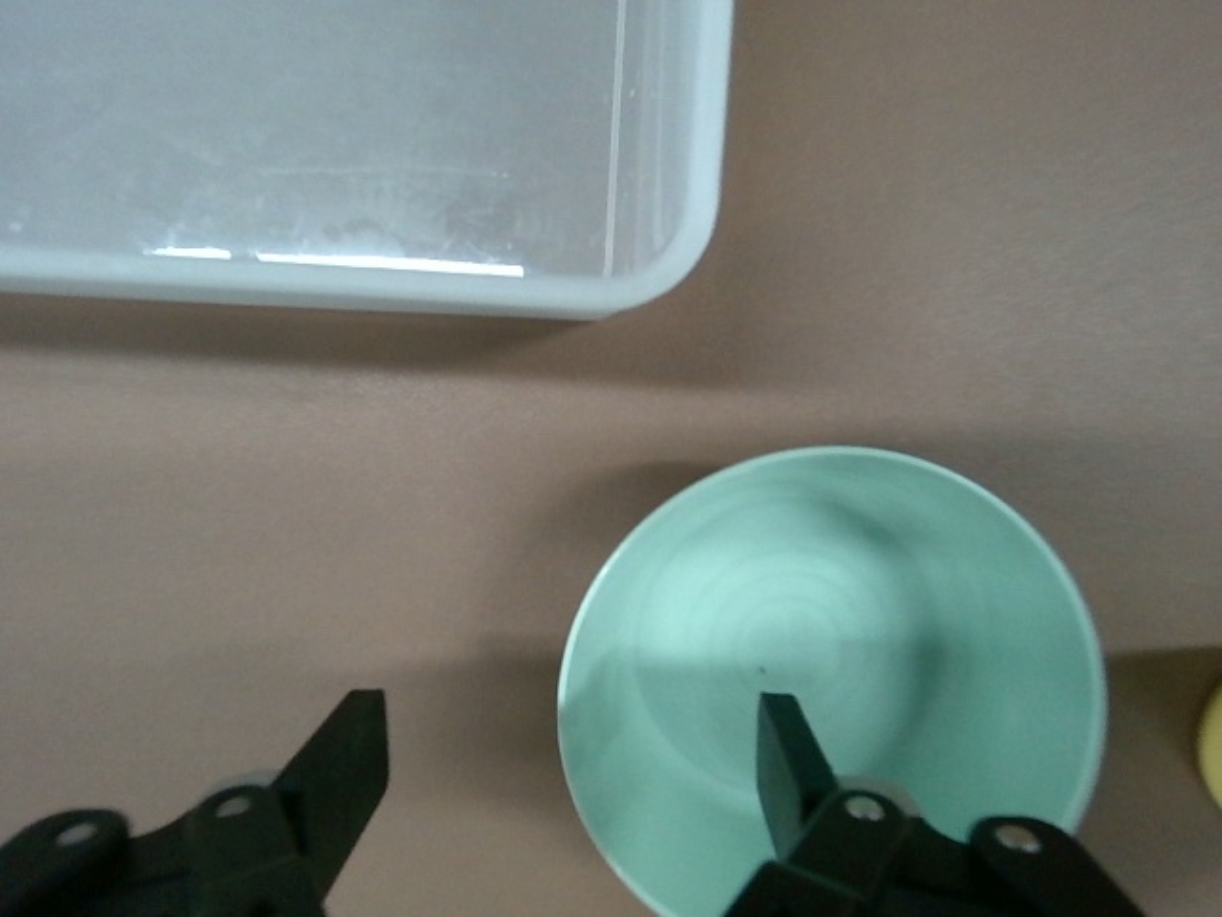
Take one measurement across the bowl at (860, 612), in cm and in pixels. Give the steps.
Physical size ≈ 12.0 cm
Edge pixels: (558, 728), (1088, 605)
Size in the image = √((1088 - 558)² + (728 - 605)²) = 544 px
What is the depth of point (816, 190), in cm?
19.2
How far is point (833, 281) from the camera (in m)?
0.194
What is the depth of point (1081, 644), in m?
0.163
